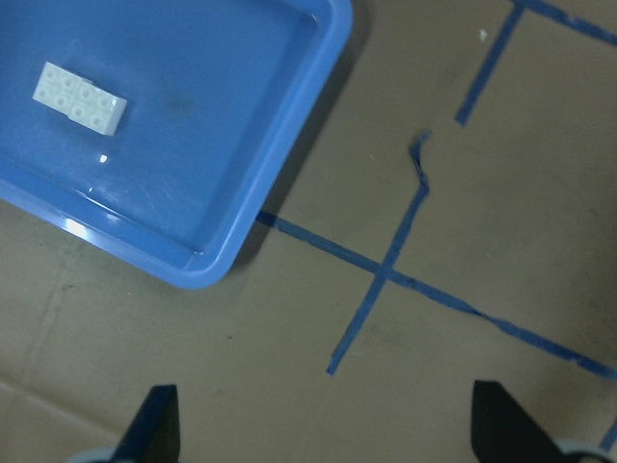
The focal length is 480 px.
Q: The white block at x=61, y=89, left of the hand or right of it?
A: Left, I think.
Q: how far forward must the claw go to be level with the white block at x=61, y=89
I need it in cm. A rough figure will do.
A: About 23 centimeters, forward only.
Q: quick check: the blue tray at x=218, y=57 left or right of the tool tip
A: Looks like left.
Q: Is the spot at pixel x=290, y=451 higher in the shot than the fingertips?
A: No.
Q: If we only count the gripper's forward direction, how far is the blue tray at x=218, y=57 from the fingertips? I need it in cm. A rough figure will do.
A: I'd say 24 centimeters.
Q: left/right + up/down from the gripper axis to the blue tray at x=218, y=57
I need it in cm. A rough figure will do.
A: Move 7 centimeters left and 17 centimeters up.
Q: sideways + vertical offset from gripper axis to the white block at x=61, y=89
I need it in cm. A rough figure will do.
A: Shift 19 centimeters left and 14 centimeters up.
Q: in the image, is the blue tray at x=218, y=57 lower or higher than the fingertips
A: The blue tray at x=218, y=57 is higher in the image.
